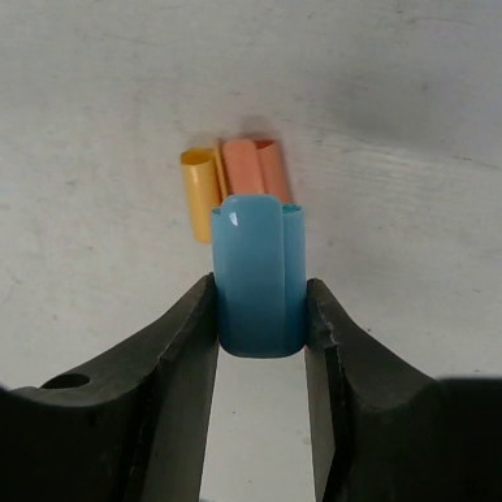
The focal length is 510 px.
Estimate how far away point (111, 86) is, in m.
0.234
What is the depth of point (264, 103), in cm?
21.3
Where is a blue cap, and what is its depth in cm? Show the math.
Position in the image: (256, 232)
Edge pixels: (257, 196), (262, 357)
Size in pixels = √((262 - 257)² + (357 - 196)²) = 161 px
Real size ≈ 4.0 cm
Depth = focal length · real size / size in pixels = 510 · 4.0 / 161 = 12.7 cm
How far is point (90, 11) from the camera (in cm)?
21.9
